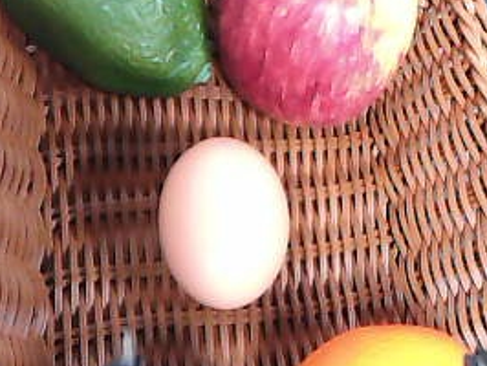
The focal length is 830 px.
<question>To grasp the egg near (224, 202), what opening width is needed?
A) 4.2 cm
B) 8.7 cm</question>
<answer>A)</answer>
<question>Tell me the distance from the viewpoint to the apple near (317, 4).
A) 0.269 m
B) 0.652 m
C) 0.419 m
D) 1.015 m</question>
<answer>A)</answer>
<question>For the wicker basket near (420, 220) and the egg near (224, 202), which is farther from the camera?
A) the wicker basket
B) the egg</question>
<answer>A)</answer>
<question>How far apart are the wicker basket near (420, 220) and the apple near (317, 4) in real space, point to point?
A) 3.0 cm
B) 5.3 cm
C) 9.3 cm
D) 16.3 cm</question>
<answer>C)</answer>
